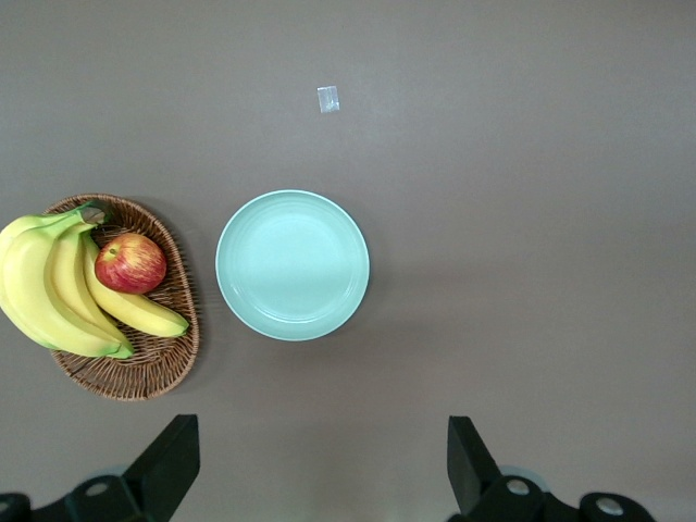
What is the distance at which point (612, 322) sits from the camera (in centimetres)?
58.0

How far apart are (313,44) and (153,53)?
198 millimetres

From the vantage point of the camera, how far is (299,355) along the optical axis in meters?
0.59

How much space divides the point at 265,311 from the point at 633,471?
591mm

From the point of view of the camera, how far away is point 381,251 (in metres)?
0.56

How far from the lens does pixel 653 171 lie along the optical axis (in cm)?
54.1

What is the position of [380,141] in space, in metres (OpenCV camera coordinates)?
(0.036, -0.157, 0.536)

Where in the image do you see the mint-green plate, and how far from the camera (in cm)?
(291, 265), 56.3 cm

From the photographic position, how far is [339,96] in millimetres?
525

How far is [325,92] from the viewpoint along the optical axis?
524 millimetres

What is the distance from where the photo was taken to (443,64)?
1.698ft

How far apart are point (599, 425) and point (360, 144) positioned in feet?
1.73

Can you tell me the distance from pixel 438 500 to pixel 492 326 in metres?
0.28

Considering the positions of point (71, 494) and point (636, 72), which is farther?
point (636, 72)

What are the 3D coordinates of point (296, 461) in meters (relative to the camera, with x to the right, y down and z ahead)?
(-0.082, 0.291, 0.624)

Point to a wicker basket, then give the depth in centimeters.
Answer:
[175,343], 57.7 centimeters

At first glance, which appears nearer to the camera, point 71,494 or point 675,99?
point 71,494

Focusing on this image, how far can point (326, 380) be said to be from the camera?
0.60 metres

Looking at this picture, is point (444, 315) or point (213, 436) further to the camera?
point (213, 436)
